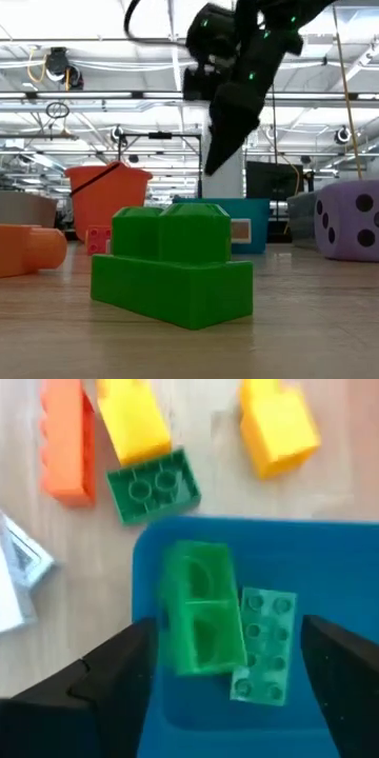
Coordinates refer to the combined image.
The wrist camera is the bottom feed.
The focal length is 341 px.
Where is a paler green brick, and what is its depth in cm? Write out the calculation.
Pixel: (262, 657)
Endpoints: (257, 702), (270, 589)
Size in the image = sqrt((270 - 257)^2 + (702 - 589)^2) = 114 px
Real size: about 6.3 cm
Depth = focal length * real size / size in the image = 341 * 6.3 / 114 = 18.8 cm
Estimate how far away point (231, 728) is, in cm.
20.4
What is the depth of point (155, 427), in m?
0.187
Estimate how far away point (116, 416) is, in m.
0.186
